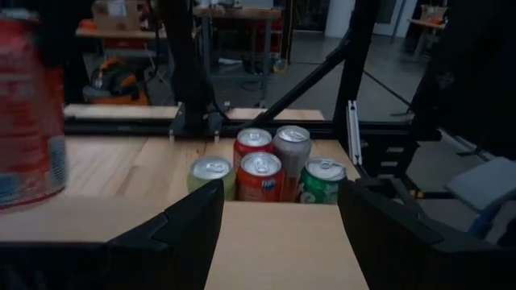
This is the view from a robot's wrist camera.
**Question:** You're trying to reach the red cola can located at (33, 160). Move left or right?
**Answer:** left

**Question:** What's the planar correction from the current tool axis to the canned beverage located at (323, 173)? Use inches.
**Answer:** 2.8 in right, then 3.7 in down

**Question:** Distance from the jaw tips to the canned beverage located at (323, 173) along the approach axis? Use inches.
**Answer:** approximately 8.3 in

